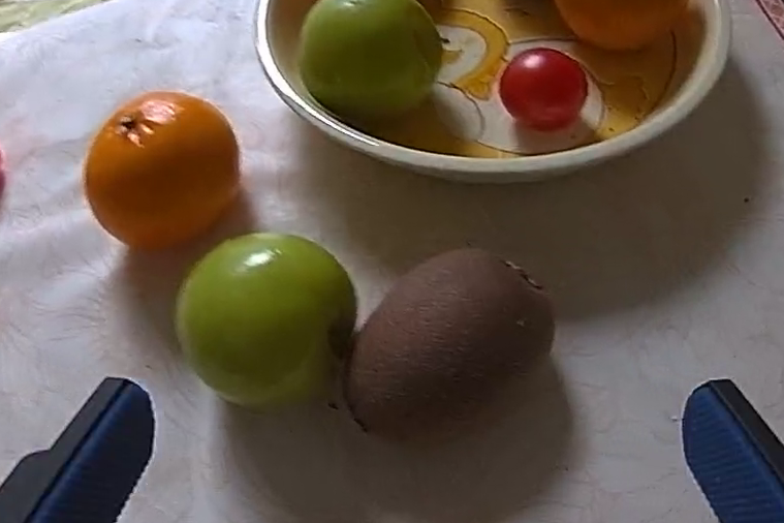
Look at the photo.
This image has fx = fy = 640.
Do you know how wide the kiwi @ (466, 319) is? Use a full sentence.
The breadth of the kiwi @ (466, 319) is about 4.2 centimeters.
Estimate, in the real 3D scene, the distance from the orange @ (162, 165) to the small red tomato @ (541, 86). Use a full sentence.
Measured point to point, the orange @ (162, 165) and the small red tomato @ (541, 86) are 13.5 centimeters apart.
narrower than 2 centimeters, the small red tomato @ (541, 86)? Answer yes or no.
no
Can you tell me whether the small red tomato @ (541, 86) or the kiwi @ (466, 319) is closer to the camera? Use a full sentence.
For the small red tomato @ (541, 86) versus the kiwi @ (466, 319), closer to the camera is the kiwi.
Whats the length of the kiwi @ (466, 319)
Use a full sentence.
Based on the photo, the length of the kiwi @ (466, 319) is estimated at 6.3 centimeters.
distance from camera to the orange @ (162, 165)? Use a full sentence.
The scene depth at the orange @ (162, 165) is 20.2 centimeters.
